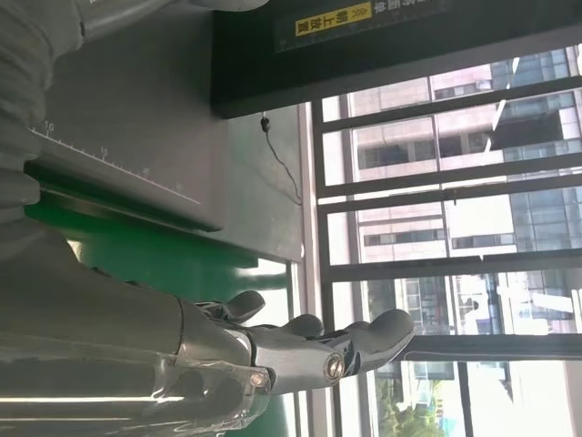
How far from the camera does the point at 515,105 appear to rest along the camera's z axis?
8.722 feet

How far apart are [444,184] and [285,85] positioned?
2.581 meters

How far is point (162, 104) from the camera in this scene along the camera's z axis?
1.364 ft

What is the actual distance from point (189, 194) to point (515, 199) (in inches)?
104.74

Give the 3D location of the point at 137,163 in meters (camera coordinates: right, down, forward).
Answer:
(-0.144, -0.052, 0.375)

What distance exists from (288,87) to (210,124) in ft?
0.361

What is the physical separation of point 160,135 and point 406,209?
268.6cm

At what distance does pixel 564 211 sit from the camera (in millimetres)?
2409

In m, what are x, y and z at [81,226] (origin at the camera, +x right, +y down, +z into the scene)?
(-0.196, 0.007, 0.373)

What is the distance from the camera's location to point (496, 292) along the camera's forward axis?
2.525m

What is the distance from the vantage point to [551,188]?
2467 millimetres

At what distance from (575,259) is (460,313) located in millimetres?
773

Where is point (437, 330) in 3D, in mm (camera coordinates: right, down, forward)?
(1021, 774, 2661)

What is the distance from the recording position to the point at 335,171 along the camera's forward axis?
127.22 inches

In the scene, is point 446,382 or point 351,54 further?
point 446,382

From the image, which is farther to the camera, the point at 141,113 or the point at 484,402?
the point at 484,402

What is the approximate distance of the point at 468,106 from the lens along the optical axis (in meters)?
2.806

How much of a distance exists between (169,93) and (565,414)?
2858 mm

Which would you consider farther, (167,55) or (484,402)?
(484,402)

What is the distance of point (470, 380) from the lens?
2513 mm

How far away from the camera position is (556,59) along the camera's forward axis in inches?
101.86
